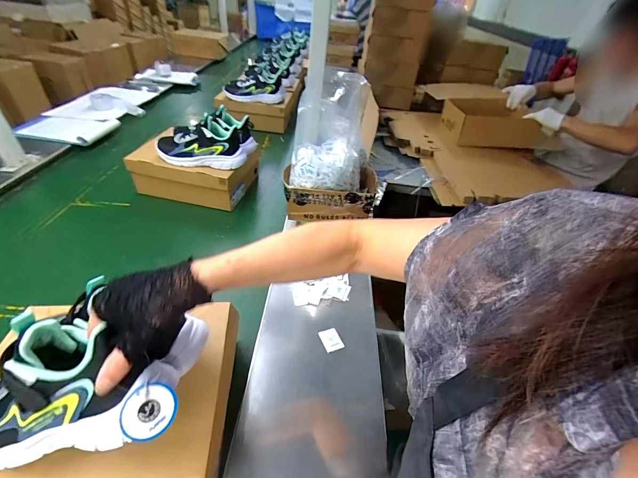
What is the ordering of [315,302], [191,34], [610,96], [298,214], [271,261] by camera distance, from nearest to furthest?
[271,261] → [315,302] → [298,214] → [610,96] → [191,34]

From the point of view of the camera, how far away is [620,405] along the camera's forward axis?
0.408 feet

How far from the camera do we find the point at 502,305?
8.34 inches

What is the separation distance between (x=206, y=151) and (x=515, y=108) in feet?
4.603

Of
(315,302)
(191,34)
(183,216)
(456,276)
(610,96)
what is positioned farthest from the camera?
(191,34)

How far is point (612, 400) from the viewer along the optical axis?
5.06 inches

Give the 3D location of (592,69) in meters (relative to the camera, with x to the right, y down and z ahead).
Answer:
(0.998, -0.617, 1.096)

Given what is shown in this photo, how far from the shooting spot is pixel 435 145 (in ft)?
4.167

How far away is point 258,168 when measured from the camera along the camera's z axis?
1.116 metres

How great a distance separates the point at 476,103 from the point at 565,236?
4.743ft

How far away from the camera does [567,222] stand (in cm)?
19.0

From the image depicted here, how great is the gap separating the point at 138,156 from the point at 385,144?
100.4 cm

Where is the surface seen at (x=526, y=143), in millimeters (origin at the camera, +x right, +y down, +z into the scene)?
(859, -397, 1247)

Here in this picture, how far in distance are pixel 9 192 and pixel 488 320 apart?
4.075 feet

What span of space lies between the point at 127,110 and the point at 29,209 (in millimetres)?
684

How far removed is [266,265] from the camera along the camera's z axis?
32.2 cm

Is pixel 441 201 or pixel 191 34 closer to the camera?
pixel 441 201

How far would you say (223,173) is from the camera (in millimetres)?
862

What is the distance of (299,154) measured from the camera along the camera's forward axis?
2.425 ft

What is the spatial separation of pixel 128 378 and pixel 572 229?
380 mm

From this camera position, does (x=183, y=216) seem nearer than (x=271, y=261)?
No

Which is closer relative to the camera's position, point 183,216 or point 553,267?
point 553,267

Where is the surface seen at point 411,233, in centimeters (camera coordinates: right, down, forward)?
(9.4, -0.5, 30.6)
